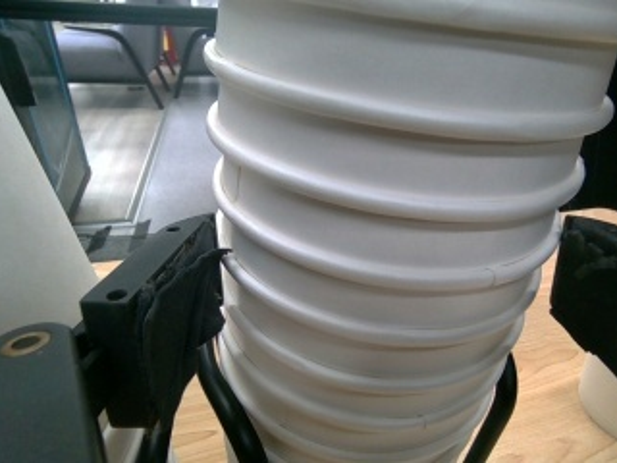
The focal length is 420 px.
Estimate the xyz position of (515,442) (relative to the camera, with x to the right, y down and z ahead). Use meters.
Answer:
(0.123, 0.126, 0.237)

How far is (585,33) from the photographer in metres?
0.05

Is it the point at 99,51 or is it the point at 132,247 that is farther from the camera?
the point at 99,51

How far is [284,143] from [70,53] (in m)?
3.23

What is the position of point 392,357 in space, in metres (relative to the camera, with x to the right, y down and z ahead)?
(0.015, 0.022, 0.072)

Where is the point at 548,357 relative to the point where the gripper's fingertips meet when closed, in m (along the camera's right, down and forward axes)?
(0.157, 0.091, 0.182)

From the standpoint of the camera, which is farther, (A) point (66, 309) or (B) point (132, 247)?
(B) point (132, 247)

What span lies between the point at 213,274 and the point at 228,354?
21 mm

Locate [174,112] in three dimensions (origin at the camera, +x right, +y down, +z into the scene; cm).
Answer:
(-92.6, -82.6, 300.2)

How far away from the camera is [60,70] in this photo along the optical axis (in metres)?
1.63

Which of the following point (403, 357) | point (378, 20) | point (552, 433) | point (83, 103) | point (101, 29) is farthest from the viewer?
point (83, 103)

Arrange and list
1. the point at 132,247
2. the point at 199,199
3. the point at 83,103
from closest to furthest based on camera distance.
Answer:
1. the point at 132,247
2. the point at 199,199
3. the point at 83,103

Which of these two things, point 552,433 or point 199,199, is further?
point 199,199

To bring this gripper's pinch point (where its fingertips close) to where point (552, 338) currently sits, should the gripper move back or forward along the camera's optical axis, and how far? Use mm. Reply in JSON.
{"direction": "forward", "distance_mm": 198}

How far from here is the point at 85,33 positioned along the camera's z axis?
9.074 ft

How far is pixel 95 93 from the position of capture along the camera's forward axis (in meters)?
3.32

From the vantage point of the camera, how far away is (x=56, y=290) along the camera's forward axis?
0.284 ft

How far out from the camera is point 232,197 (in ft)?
0.25

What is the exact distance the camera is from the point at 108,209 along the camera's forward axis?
1.81 metres

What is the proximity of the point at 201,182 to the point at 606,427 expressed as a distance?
1.98 metres

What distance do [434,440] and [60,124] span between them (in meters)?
1.80

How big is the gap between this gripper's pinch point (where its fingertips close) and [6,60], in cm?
134.2

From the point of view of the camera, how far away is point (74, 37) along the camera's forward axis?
2711mm

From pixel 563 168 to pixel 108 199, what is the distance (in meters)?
2.02

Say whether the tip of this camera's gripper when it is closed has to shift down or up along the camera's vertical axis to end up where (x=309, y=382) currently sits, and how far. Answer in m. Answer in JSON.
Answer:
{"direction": "down", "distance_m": 0.027}

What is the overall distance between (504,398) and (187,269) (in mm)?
103

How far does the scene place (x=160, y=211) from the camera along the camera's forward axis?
1803mm
